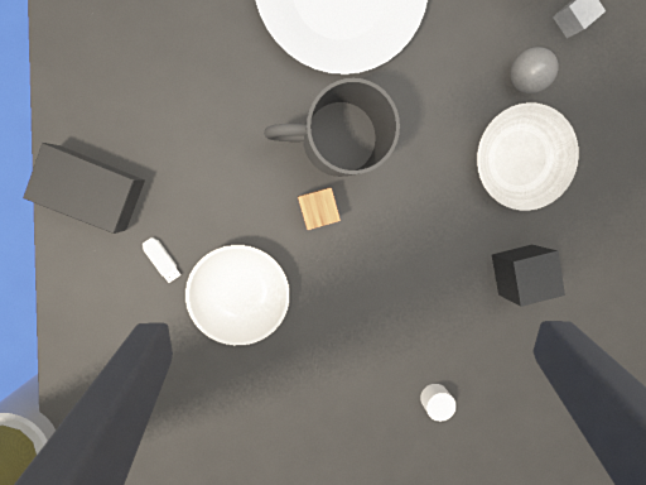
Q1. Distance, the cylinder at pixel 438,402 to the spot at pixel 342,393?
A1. ~103 mm

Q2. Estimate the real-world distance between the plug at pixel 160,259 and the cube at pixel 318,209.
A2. ~168 mm

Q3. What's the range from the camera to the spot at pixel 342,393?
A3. ~478 mm

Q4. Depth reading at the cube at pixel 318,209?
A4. ~417 mm

